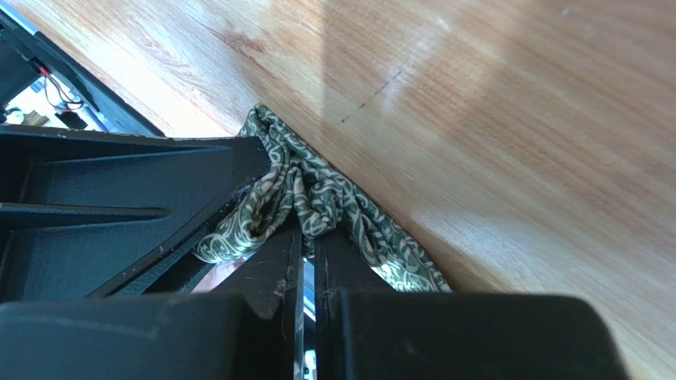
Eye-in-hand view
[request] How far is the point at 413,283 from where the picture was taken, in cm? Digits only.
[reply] 12.5
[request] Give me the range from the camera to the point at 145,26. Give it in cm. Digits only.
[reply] 14.1
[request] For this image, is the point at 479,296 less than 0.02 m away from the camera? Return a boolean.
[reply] False
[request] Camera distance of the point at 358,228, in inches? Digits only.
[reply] 4.7
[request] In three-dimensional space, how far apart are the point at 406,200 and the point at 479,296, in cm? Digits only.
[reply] 7.7
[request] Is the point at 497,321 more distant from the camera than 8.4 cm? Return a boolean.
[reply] False
